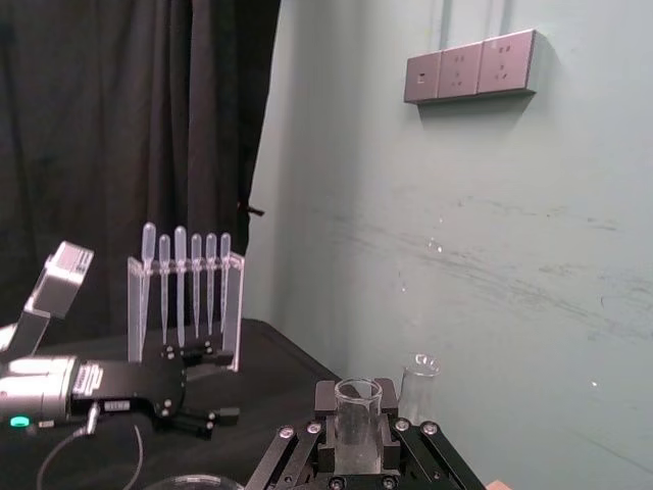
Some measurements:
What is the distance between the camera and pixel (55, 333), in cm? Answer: I'd say 112.3 centimetres.
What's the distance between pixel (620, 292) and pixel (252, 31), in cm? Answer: Roughly 104.6 centimetres in a straight line.
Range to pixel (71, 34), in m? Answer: Roughly 0.979 metres.
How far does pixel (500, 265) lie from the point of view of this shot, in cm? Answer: About 72.3 centimetres.
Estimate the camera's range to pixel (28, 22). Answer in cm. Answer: Approximately 94.0 centimetres.
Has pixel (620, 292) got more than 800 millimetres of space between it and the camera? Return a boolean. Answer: False
